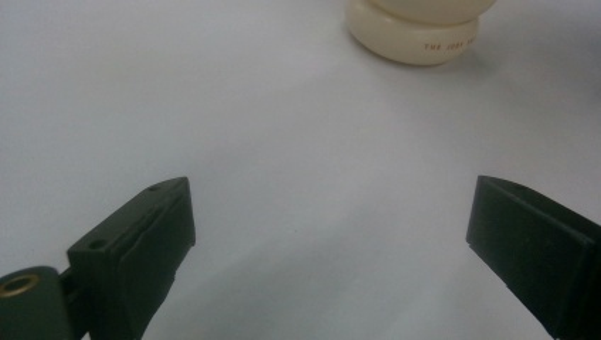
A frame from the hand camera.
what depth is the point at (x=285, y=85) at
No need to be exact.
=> Roughly 21 cm from the viewpoint.
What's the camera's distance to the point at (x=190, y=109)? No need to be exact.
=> Maybe 18 cm.
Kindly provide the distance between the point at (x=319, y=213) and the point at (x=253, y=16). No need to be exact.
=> Estimated: 19 cm.
